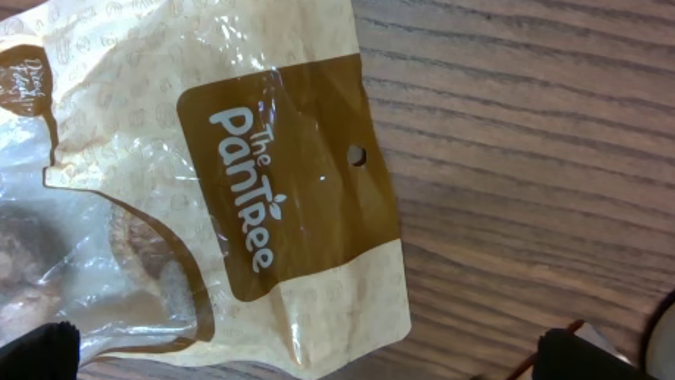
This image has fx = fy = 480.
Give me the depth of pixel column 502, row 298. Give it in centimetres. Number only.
19

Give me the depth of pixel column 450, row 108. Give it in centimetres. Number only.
17

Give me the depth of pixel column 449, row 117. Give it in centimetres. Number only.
17

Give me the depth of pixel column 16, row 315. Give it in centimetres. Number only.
15

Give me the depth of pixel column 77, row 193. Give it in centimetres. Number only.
15

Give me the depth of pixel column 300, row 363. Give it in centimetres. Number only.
17

